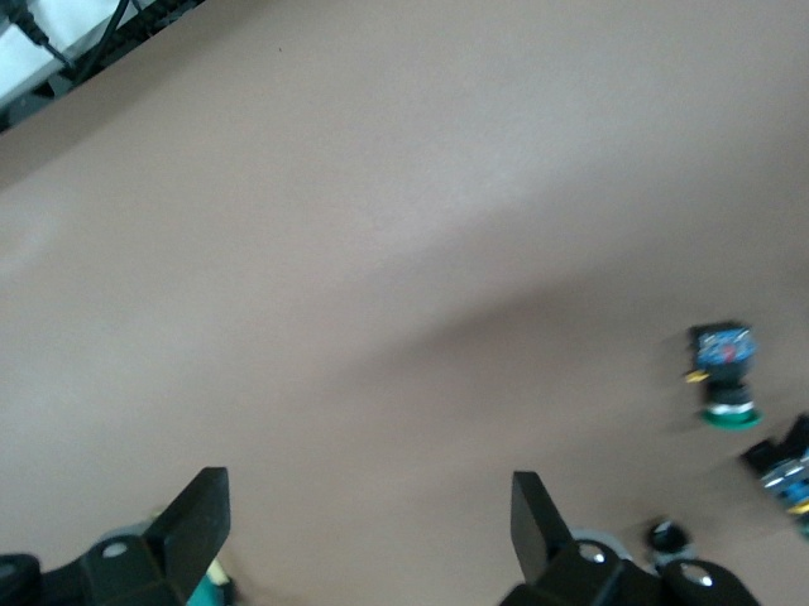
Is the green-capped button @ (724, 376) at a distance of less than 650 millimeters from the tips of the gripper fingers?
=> yes
